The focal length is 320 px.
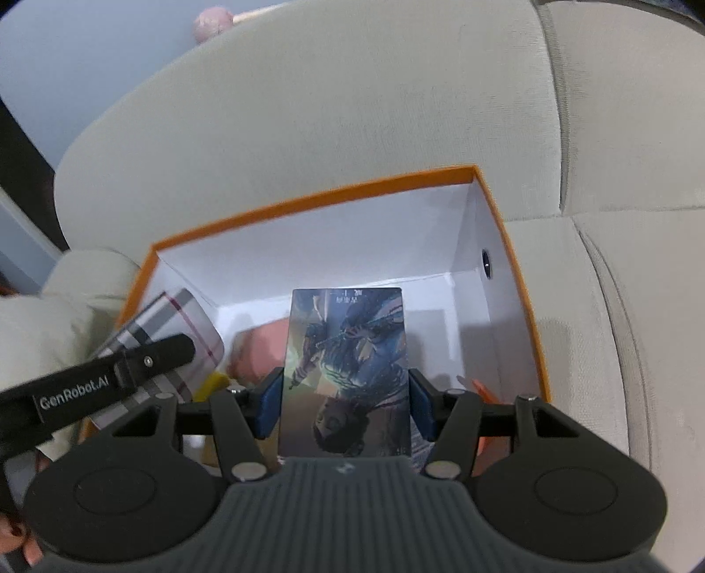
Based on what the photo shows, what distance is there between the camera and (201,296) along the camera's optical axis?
1.104 feet

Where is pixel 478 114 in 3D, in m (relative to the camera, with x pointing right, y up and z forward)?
(0.134, 0.194, 0.297)

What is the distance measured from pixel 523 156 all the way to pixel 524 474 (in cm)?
35.5

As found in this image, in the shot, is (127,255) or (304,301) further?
(127,255)

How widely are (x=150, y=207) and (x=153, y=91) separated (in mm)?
186

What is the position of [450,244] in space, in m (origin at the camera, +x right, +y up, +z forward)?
(0.079, 0.043, 0.258)

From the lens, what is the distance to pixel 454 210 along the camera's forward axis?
0.23 meters

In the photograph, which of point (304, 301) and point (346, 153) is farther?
point (346, 153)

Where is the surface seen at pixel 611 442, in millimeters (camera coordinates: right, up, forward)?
(194, -108, 175)

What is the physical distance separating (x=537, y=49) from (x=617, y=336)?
0.30 meters

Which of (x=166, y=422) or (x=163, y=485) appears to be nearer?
(x=163, y=485)

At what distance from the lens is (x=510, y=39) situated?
0.785 feet

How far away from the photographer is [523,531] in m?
0.04

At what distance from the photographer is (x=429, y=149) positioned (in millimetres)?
331

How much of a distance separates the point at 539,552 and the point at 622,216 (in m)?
0.40

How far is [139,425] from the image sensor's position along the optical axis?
7.1cm

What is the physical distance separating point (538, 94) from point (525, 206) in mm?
134

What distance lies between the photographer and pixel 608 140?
0.872 ft

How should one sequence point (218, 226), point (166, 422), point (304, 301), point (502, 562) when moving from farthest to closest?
1. point (218, 226)
2. point (304, 301)
3. point (166, 422)
4. point (502, 562)

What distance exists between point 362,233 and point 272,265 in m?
0.09

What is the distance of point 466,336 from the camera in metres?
0.25

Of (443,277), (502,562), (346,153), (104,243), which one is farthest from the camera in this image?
(104,243)

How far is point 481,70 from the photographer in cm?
26.8
